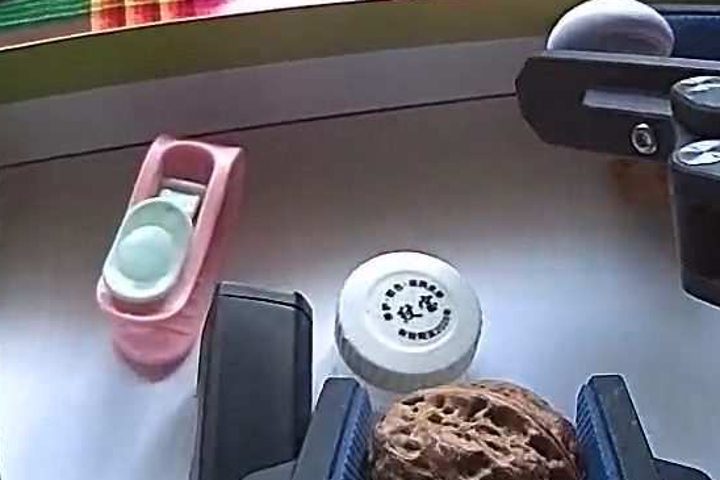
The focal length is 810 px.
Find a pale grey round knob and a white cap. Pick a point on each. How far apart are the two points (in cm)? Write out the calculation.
Pale grey round knob: pixel (612, 28), depth: about 15.7 cm
White cap: pixel (409, 317), depth: about 14.5 cm
Offset in the image plane: about 6.8 cm
Depth offset = 15.7 - 14.5 = 1.2 cm
Distance = sqrt(offset in the image plane^2 + depth offset^2) = sqrt(6.8^2 + 1.2^2) = 6.9 cm
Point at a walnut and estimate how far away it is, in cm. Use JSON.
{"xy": [478, 475], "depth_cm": 10.6}
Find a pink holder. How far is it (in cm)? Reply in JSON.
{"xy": [170, 251], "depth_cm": 14.0}
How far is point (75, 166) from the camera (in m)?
0.174
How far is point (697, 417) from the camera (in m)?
0.163
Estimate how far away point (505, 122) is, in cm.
20.6
